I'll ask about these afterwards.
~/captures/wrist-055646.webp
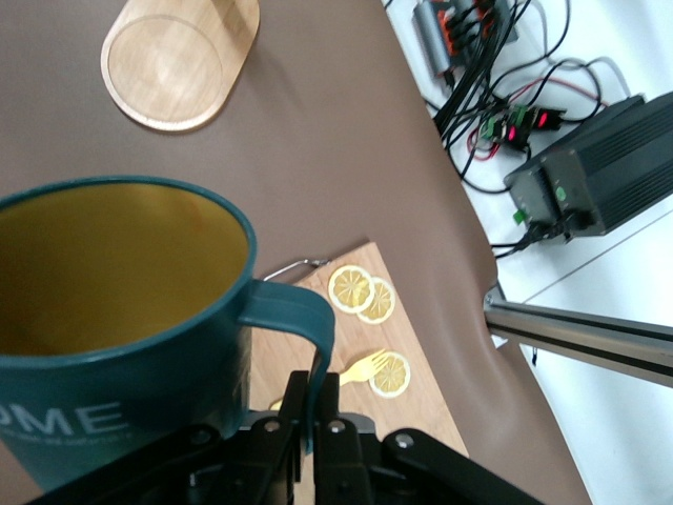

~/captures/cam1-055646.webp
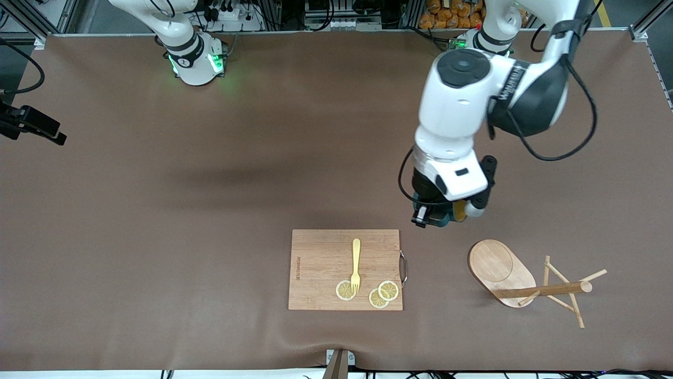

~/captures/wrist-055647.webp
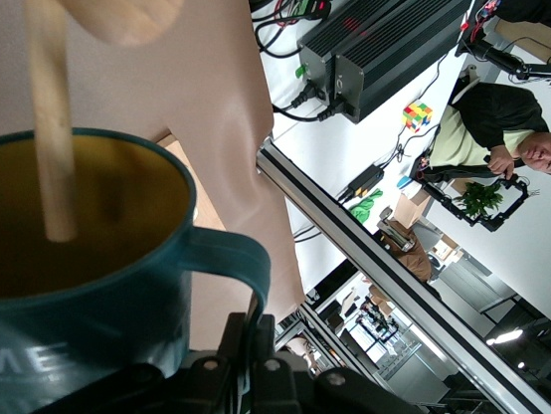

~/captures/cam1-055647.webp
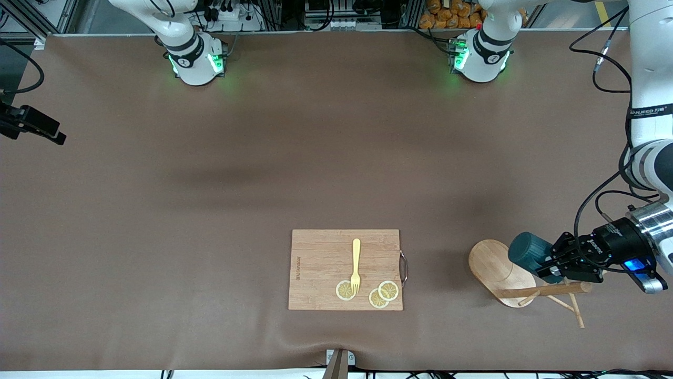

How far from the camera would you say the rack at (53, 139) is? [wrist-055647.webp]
I'd say 11.0 centimeters.
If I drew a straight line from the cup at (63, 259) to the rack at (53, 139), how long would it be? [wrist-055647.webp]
About 7.1 centimeters, straight-line.
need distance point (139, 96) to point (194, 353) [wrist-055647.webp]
Best guess: 38.3 centimeters.
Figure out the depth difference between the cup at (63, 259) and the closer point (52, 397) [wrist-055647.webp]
It's 5.1 centimeters farther away.
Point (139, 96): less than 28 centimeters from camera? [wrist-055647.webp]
no
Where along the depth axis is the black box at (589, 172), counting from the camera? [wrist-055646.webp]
The depth is 49.7 centimeters.
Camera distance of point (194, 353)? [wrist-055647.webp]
12.7 centimeters.
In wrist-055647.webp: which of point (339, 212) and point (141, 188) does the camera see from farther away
Point (339, 212), it's more distant.
